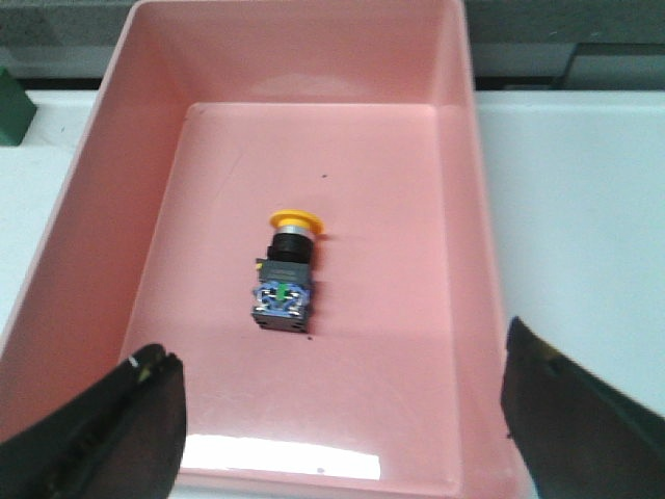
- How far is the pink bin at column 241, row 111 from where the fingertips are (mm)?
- 367 mm, roughly.
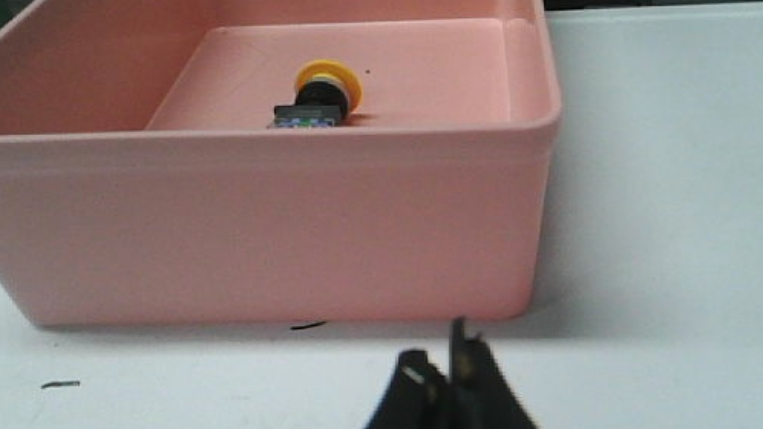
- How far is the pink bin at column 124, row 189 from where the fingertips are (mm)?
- 196 mm, roughly.
